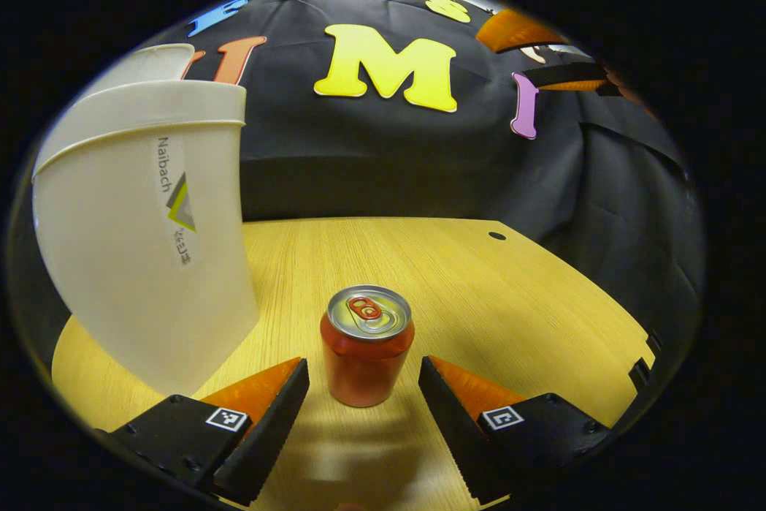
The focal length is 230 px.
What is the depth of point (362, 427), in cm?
14.7
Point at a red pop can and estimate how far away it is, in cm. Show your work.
Position in the image: (367, 326)
Endpoints: (324, 350), (413, 339)
Size in the image = √((413 - 324)² + (350 - 339)²) = 90 px
True size ≈ 5.1 cm
Depth = focal length · true size / size in the image = 230 · 5.1 / 90 = 13.0 cm
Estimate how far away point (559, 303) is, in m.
0.318
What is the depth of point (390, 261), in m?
0.396
